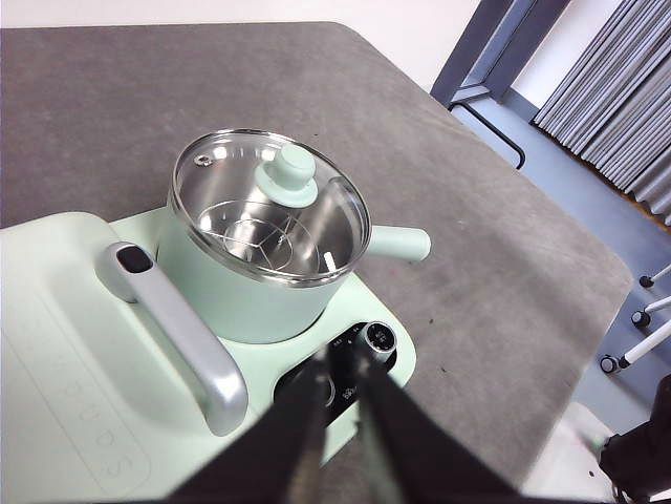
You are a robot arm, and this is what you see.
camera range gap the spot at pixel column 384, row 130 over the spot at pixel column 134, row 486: 55 cm
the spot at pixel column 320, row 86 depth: 82 cm
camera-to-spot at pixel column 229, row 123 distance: 65 cm
